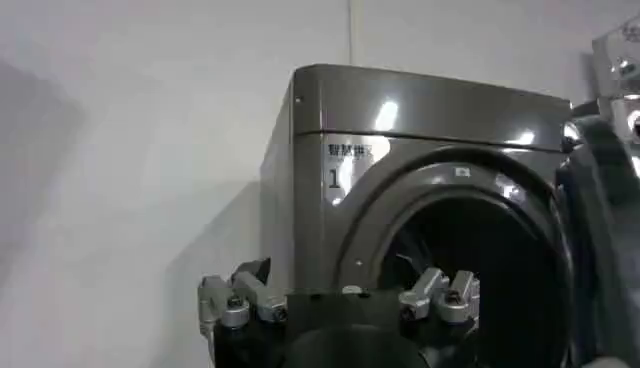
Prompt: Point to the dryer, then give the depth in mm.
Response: 400,111, 623 mm

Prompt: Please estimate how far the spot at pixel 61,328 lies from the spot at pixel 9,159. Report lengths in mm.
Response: Best guess: 592 mm.

